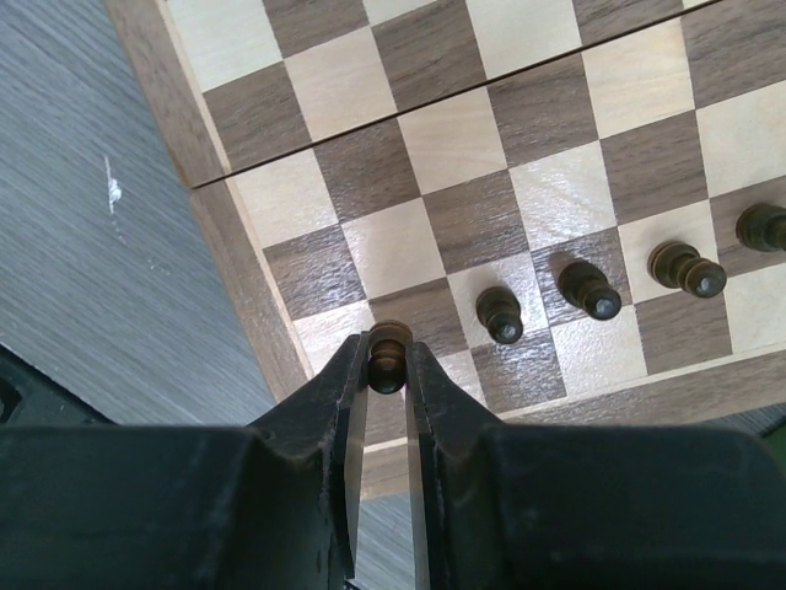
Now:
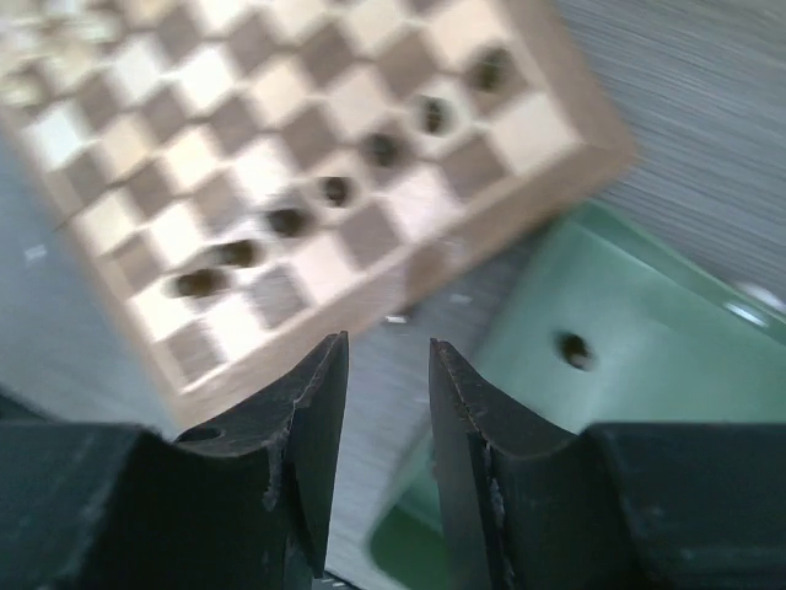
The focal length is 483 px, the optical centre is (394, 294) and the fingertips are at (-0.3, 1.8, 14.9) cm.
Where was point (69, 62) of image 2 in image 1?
out of view
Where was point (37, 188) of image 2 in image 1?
[174, 110]
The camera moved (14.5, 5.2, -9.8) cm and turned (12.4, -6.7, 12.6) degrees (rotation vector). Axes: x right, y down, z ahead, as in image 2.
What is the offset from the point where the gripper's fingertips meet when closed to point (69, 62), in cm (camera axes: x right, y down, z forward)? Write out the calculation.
Match in image 1: out of view, so can't triangulate
Depth ≈ 26.6 cm
Right of the camera ≈ -18.2 cm
Down from the camera ≈ -13.0 cm
Offset = (right, down, depth) - fingertips = (-18.2, -13.0, 26.6) - (-0.3, 1.8, 14.9) = (-17.9, -14.8, 11.7) cm
Between the fingers? no
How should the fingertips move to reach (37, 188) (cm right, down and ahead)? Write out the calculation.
Match in image 1: (174, 110)
Lens distortion: small
Without the rotation = (174, 110) rotated by (-12.4, 6.7, -12.6) degrees = (227, 268)
Disparity in x = 227 - 37 = 190 px
Pixels from centre = 227 - 394 = -167 px
Depth = (focal length · move right - pixels from centre · move ahead) / disparity = (483 · 14.5 - (-167) · (-9.8)) / 190 = (7003.5 - 1636.6) / 190 = 5366.9 / 190 = 28.2 cm
Right of the camera ≈ -21.2 cm
Down from the camera ≈ -6.3 cm
Offset = (right, down, depth) - fingertips = (-21.2, -6.3, 28.2) - (-0.3, 1.8, 14.9) = (-20.9, -8.1, 13.3) cm
Between the fingers? no
